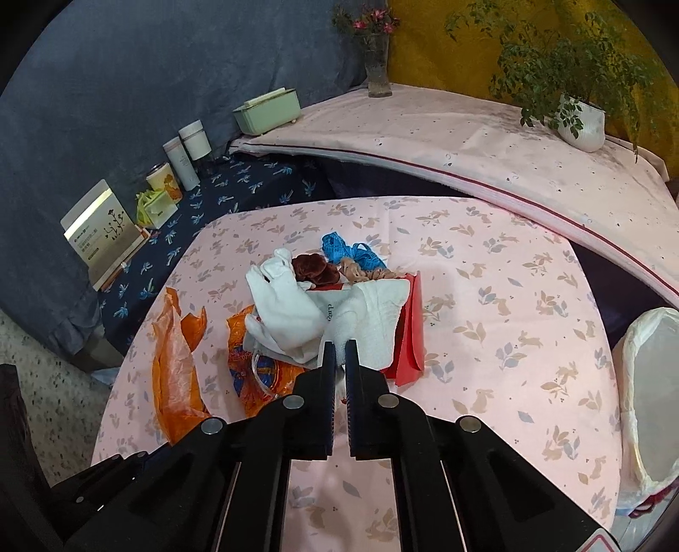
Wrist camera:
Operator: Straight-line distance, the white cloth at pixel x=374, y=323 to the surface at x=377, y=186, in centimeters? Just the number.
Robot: 55.8
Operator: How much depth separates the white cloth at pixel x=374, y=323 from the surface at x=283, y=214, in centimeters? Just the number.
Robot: 29.0
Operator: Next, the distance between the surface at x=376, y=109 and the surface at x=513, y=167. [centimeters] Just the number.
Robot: 52.9
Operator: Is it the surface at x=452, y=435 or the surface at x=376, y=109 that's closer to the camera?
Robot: surface at x=452, y=435
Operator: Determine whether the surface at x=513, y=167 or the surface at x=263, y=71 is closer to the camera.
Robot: surface at x=513, y=167
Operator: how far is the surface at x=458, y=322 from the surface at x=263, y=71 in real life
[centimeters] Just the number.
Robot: 99.5
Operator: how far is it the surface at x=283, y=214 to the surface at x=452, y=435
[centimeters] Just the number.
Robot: 44.3
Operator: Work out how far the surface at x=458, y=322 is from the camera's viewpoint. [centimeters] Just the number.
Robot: 25.0
